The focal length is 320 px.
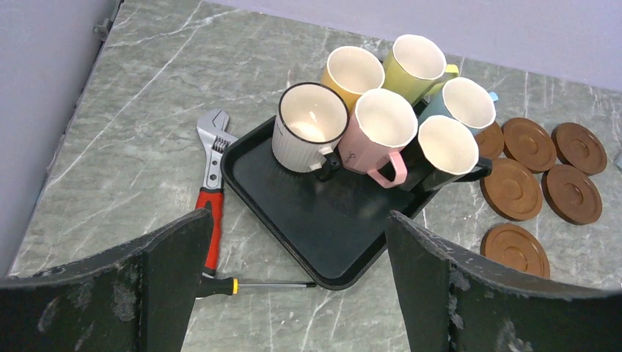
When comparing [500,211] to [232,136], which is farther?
[500,211]

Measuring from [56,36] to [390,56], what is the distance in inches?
17.29

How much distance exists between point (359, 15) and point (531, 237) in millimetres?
470

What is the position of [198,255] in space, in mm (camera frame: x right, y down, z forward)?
(-47, 32, 131)

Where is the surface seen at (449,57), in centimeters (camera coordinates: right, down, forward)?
(27.7, -23.9, 62.5)

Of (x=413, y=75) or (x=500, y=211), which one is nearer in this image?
(x=413, y=75)

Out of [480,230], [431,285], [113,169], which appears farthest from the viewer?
[480,230]

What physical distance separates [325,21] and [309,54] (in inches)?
3.33

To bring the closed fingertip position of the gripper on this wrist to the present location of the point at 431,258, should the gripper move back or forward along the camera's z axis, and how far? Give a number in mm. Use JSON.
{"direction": "back", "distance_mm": 56}

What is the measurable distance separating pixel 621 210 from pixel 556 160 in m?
0.139

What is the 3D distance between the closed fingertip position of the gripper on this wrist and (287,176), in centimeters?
30.2

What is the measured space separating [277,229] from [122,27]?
0.403 meters

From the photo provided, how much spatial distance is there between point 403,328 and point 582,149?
1.655ft

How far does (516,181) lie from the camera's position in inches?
20.71

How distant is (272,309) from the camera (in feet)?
1.252

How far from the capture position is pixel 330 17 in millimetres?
575

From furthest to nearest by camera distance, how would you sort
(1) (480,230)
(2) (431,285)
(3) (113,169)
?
1. (1) (480,230)
2. (3) (113,169)
3. (2) (431,285)

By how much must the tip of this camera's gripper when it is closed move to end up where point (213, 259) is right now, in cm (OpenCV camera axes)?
(-11.0, 8.0, 22.9)

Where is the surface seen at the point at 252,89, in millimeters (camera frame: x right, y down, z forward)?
(-90, -138, 497)

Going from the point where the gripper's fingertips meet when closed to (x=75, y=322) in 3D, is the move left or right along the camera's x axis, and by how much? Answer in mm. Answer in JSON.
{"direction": "left", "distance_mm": 41}

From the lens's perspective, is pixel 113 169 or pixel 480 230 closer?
pixel 113 169

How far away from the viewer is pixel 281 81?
516mm

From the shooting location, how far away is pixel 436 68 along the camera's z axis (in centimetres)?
44.3

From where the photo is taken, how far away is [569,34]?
1.906ft

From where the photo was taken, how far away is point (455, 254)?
0.299 feet

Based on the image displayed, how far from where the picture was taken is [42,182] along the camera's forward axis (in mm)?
398

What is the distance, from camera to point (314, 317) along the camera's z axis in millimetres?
388
